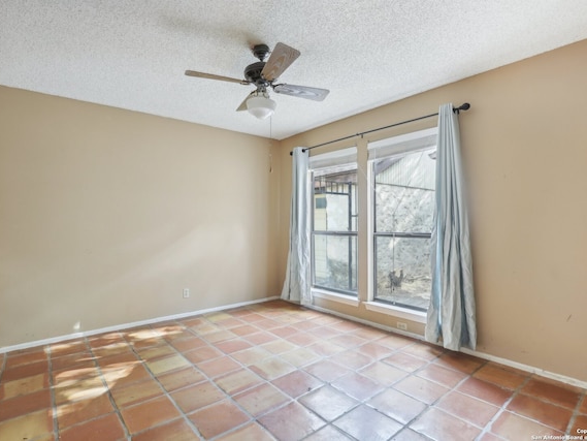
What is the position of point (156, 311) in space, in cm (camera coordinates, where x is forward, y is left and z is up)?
(400, 173, -114)

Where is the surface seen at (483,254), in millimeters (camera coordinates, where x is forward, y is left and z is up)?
(2942, -1735, -312)

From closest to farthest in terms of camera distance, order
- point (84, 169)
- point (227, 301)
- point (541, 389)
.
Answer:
point (541, 389) < point (84, 169) < point (227, 301)

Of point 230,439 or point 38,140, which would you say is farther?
point 38,140

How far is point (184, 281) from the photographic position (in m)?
4.23

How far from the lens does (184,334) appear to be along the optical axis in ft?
11.7

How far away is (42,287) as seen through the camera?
3.29 m

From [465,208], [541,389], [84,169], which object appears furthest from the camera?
[84,169]

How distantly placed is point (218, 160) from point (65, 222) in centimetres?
200

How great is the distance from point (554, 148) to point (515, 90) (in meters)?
0.60

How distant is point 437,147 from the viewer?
312 cm

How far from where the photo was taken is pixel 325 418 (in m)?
2.05

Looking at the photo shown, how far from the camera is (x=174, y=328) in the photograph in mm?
3743

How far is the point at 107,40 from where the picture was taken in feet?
7.81

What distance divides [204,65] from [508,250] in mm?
3088

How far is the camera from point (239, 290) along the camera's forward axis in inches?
188

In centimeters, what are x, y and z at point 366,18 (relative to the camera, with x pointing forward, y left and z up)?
(215, -49, 135)

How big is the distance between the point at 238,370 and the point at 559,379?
2.54 metres

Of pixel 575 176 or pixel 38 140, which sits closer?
pixel 575 176

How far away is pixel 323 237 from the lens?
15.5ft

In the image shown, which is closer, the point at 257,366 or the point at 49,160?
the point at 257,366

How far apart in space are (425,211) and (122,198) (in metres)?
3.47

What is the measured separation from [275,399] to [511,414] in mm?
1549
